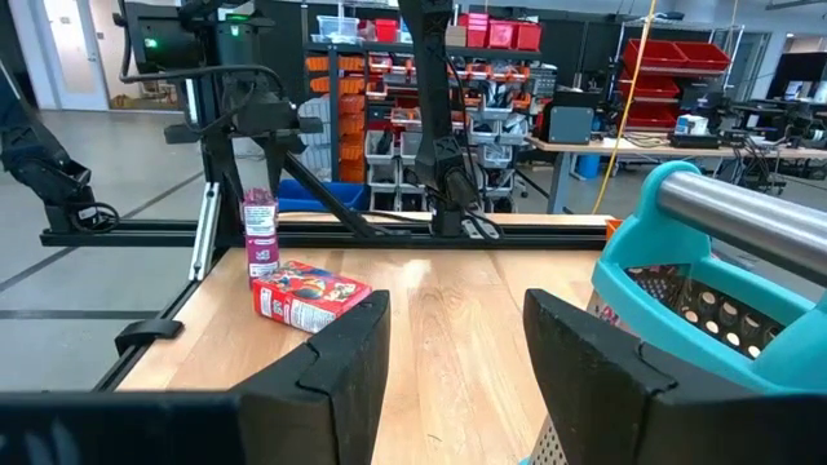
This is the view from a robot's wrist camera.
Right now, the red snack box @ 303,296 is 15.4 inches from the gripper tips.
